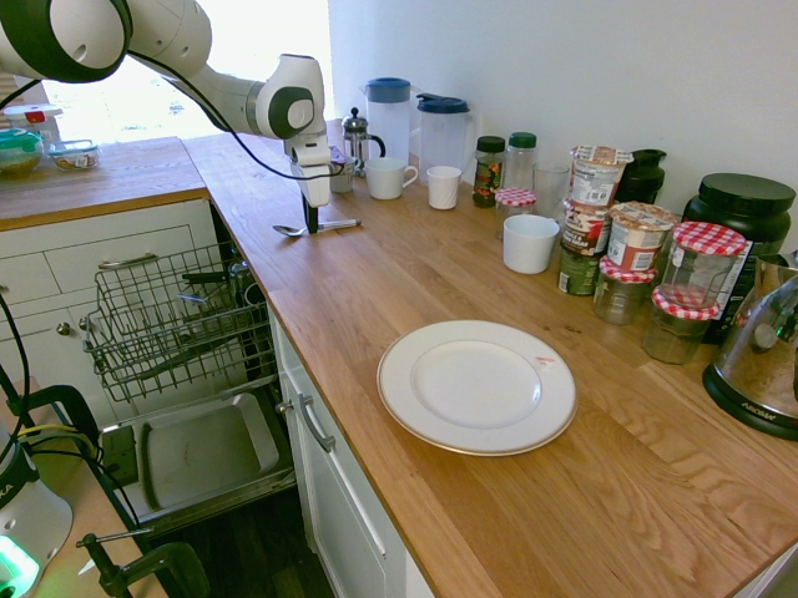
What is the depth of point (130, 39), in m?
0.485
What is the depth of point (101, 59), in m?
0.457
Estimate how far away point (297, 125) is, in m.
0.826
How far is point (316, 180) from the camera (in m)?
0.897
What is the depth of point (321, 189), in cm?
90.8
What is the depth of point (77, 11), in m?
0.425
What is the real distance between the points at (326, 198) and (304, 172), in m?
0.062
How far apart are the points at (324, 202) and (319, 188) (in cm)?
2.9
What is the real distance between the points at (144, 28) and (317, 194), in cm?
40.3
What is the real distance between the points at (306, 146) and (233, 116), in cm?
13.5
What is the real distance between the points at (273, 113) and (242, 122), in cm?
7.0
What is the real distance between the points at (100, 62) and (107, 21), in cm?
3.7
